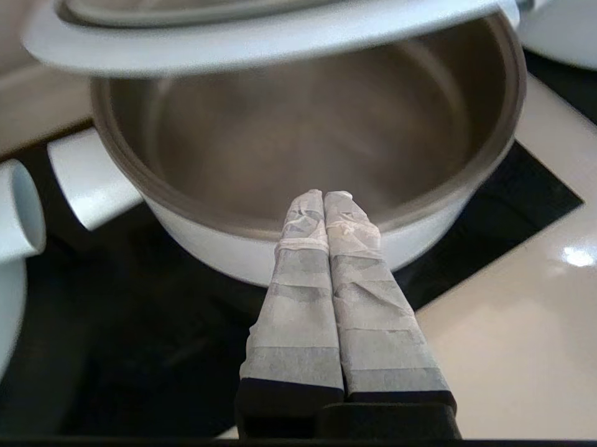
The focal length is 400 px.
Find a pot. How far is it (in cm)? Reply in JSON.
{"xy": [380, 121], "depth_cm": 40.1}
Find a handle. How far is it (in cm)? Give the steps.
Position in the image: (102, 194)
Endpoints: (68, 136), (114, 217)
Size in the image = √((114 - 68)² + (217 - 136)²) = 93 px
Real size ≈ 7.0 cm
Depth = focal length × real size / size in the image = 400 × 7.0 / 93 = 30.1 cm
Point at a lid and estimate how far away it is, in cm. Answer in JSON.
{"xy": [102, 38], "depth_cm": 16.9}
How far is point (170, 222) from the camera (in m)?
0.28
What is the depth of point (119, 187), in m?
0.28
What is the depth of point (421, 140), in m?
0.38
